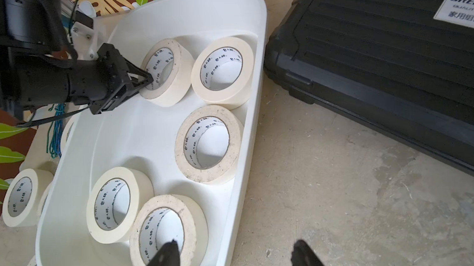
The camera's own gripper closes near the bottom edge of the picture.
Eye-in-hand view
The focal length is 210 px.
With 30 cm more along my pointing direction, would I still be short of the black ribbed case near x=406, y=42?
no
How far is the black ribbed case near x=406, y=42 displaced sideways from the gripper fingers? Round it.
7 in right
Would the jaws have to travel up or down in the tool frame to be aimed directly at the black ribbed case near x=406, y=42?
up
